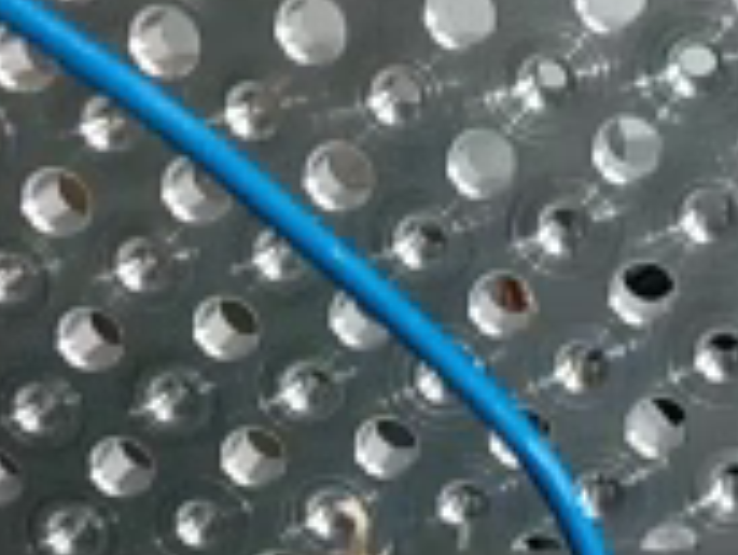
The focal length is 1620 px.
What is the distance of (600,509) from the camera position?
23.4cm

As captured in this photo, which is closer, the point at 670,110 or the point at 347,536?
the point at 670,110

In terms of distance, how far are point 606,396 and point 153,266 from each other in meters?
0.07

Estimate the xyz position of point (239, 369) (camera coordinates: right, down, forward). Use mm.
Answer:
(-18, 13, 239)

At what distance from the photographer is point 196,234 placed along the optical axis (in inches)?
9.24

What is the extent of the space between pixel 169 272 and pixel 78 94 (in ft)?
0.09

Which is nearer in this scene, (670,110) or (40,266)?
(670,110)

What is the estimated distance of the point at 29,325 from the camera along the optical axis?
24.4cm

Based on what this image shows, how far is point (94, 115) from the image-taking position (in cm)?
23.3

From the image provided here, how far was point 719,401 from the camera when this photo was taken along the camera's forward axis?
8.84 inches

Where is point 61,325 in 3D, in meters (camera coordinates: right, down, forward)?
(-0.043, 0.007, 0.243)

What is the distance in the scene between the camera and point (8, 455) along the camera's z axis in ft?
0.82

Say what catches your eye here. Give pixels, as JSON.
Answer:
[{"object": "blue cable", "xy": [142, 99]}]

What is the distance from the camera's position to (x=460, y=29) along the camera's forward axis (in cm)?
21.8

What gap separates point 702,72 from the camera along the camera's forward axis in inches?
8.37

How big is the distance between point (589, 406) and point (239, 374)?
0.167 ft

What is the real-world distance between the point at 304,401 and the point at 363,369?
0.036 feet
